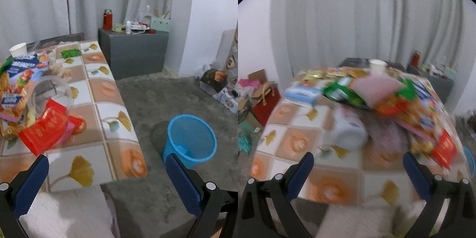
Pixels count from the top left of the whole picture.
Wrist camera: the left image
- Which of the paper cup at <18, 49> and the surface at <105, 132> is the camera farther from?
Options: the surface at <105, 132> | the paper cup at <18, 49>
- the paper cup at <18, 49>
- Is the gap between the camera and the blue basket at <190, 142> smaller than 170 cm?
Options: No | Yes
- Yes
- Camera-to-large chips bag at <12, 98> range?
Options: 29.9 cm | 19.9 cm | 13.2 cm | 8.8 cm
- 19.9 cm
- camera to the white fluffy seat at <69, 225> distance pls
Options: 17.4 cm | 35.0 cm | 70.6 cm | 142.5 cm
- 17.4 cm
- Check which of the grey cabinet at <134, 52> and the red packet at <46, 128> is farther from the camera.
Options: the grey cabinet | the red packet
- the grey cabinet
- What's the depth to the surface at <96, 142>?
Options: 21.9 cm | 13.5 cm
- 21.9 cm
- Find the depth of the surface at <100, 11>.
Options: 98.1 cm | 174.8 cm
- 98.1 cm
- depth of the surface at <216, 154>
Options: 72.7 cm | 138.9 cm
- 72.7 cm
